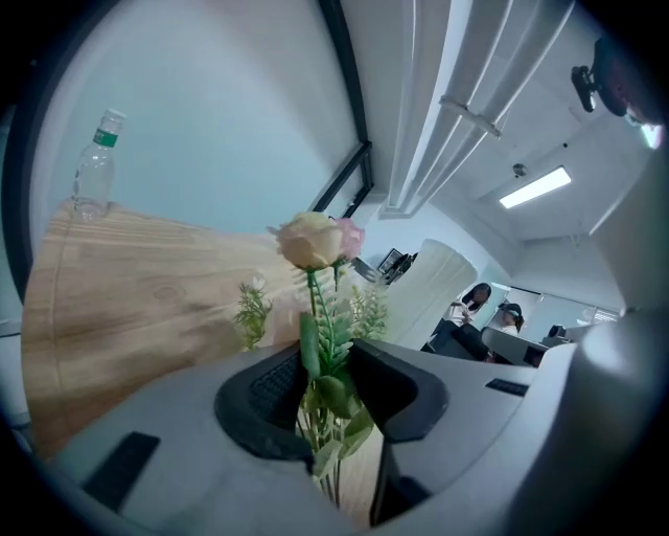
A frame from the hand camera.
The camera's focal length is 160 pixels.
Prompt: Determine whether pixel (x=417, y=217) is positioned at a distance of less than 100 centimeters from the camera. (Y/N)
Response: N

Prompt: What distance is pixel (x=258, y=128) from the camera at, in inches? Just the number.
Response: 22.2

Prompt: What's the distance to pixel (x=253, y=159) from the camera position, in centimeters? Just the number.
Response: 67.1

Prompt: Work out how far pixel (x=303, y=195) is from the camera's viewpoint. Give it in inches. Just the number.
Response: 48.6

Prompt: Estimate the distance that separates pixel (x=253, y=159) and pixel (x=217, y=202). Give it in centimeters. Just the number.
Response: 28.7

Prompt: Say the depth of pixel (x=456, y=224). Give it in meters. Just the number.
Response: 2.793

